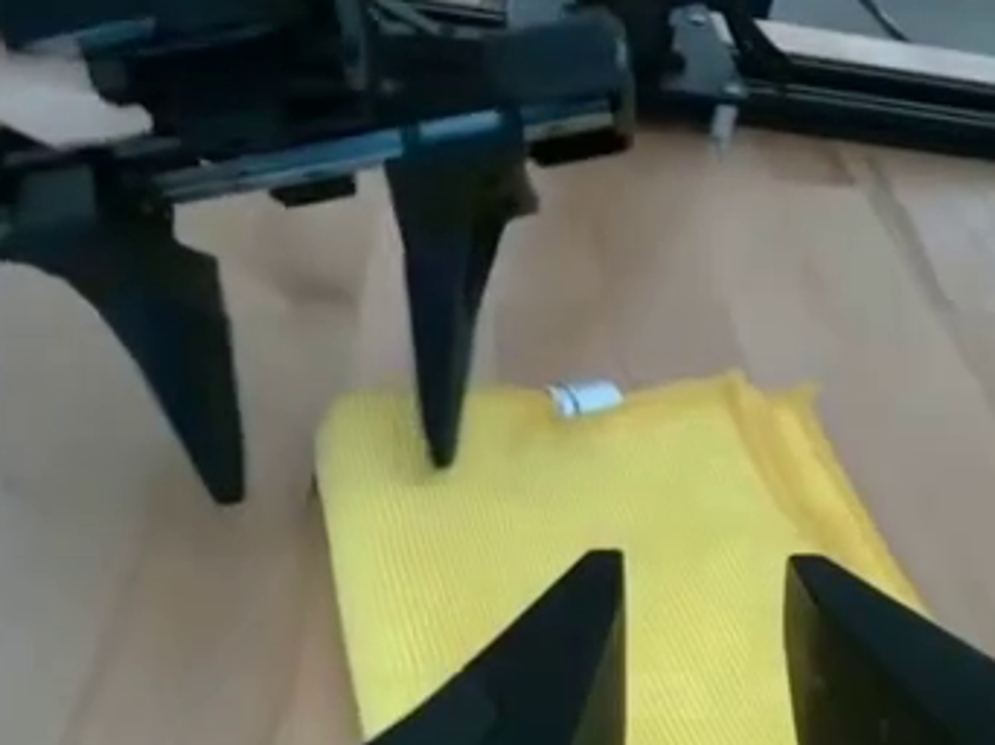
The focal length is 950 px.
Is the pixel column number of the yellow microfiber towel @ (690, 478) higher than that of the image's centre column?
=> yes
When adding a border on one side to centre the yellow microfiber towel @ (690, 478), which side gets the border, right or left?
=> right
